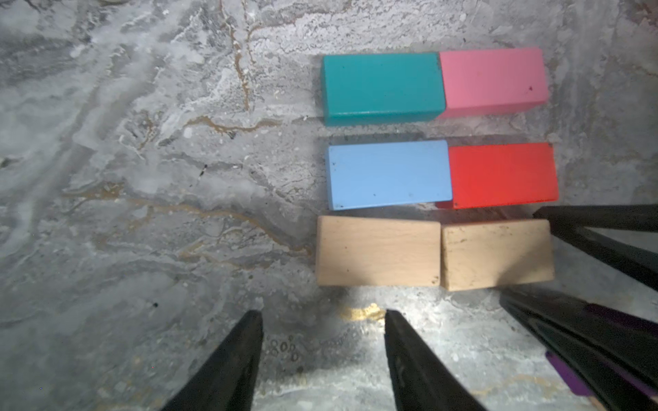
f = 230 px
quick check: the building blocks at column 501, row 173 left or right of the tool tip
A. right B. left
A.
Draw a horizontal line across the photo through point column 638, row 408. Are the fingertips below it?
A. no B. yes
A.
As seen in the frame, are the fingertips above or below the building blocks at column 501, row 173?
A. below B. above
A.
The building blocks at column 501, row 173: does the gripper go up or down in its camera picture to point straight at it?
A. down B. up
B.
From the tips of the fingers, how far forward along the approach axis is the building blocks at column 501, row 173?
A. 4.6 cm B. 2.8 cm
A.
